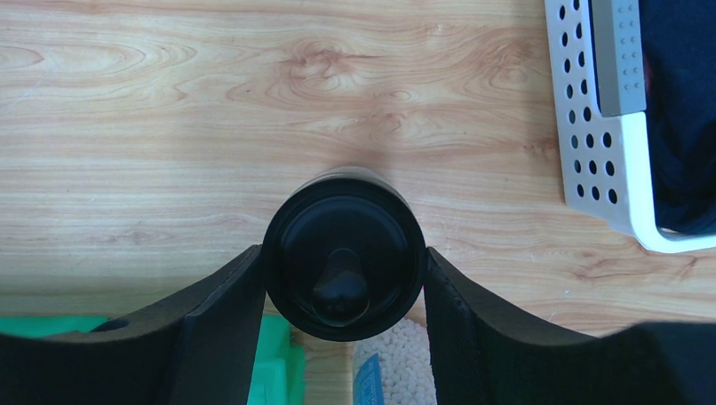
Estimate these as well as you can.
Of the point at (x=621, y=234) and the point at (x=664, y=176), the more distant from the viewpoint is the point at (x=621, y=234).
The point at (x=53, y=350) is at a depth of 4.7 cm.
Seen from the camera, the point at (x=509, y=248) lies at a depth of 25.6 cm.
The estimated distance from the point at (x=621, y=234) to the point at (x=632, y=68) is 13.9 cm.
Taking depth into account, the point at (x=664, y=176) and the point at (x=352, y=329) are 18.2 cm apart.
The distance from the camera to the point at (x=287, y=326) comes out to 25.5 cm.
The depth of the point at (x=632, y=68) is 16.1 cm.
